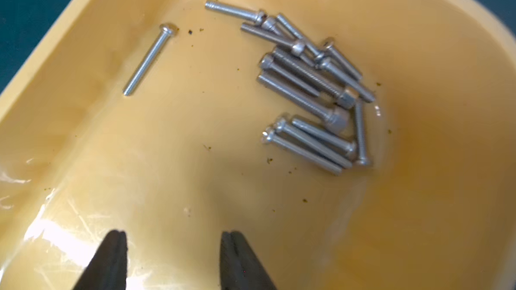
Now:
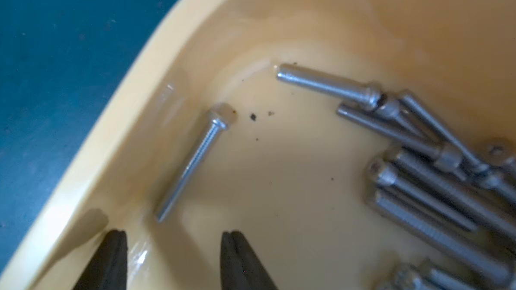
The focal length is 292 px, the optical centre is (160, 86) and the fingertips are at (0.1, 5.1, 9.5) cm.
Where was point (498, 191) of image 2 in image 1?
[328, 69]
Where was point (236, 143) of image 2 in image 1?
[179, 48]
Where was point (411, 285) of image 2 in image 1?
[279, 125]
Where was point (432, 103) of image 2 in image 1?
[294, 19]
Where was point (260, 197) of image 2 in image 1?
[193, 80]
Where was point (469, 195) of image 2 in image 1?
[313, 73]
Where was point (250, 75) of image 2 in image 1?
[187, 4]
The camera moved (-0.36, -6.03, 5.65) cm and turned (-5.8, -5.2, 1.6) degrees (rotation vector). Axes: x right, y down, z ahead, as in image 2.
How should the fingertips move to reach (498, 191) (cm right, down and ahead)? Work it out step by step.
Same point in image 1: (328, 69)
Lens distortion: small
Without the rotation = (328, 69) rotated by (5.8, 5.2, -1.6) degrees = (367, 32)
Parallax in y = 32 − 191 = -159 px
Pixels from centre = 32 − 86 = -54 px
Depth = (focal length × move down − pixels from centre × move ahead) / parallax = (292 × (-6.03) − (-54) × 5.65) / (-159) = (-1760.76 − (-305.1)) / (-159) = -1455.66 / (-159) = 9.2 cm
Right of the camera ≈ 10.7 cm
Down from the camera ≈ 3.1 cm
Offset = (right, down, depth) − fingertips = (10.7, 3.1, 9.2) − (0.1, 5.1, 9.5) = (10.6, -2.0, -0.3) cm
Would closing now pinch that exact spot? no
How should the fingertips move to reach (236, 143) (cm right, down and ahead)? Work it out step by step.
Same point in image 1: (179, 48)
Lens distortion: small
Without the rotation = (179, 48) rotated by (5.8, 5.2, -1.6) degrees = (205, 16)
Parallax in y = 16 − 143 = -127 px
Pixels from centre = 16 − 86 = -70 px
Depth = (focal length × move down − pixels from centre × move ahead) / parallax = (292 × (-6.03) − (-70) × 5.65) / (-127) = (-1760.76 − (-395.5)) / (-127) = -1365.26 / (-127) = 10.8 cm
Right of the camera ≈ 2.8 cm
Down from the camera ≈ 1.9 cm
Offset = (right, down, depth) − fingertips = (2.8, 1.9, 10.8) − (0.1, 5.1, 9.5) = (2.7, -3.2, 1.3) cm
Would closing now pinch that exact spot? no
